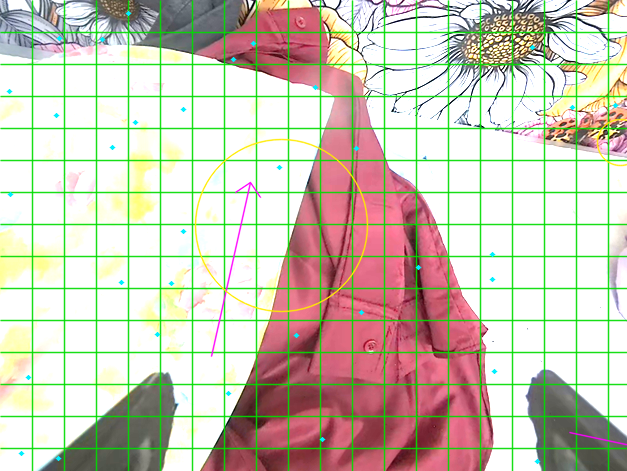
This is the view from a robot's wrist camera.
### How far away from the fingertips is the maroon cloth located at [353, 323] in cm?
21 cm

